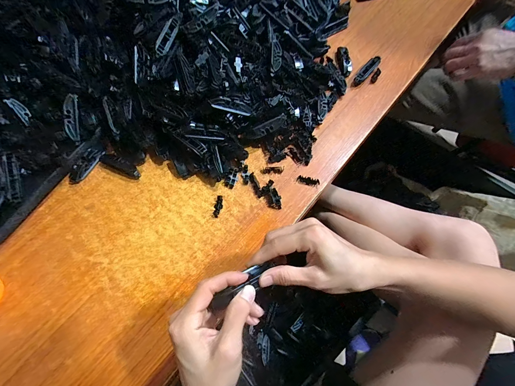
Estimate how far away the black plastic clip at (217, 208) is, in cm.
39.3
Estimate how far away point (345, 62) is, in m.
0.489
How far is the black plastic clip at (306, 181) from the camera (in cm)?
40.2
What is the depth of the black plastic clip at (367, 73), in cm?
48.4
